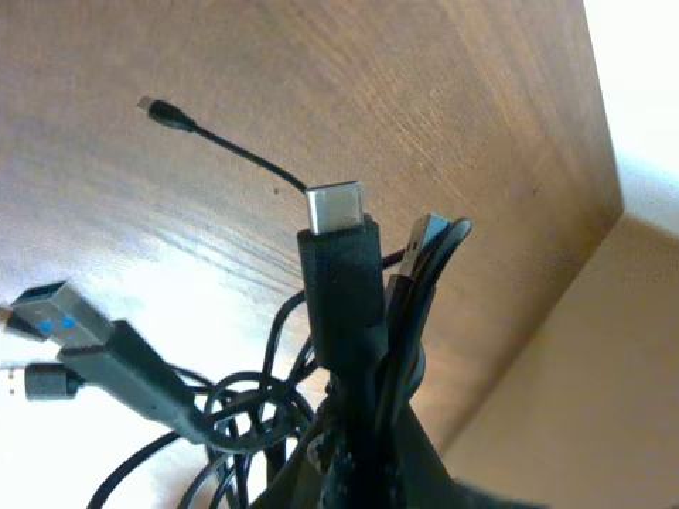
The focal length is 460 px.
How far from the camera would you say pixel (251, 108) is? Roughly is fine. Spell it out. Thirty-one centimetres
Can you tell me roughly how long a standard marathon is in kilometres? About 42 kilometres
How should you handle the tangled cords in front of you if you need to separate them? Loosen the loops gently and avoid yanking or sharply bending the cords.
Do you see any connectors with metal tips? Yes, there are.
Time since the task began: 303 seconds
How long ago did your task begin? Your task began 303 seconds ago.
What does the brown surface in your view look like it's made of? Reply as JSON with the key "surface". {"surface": "wood"}
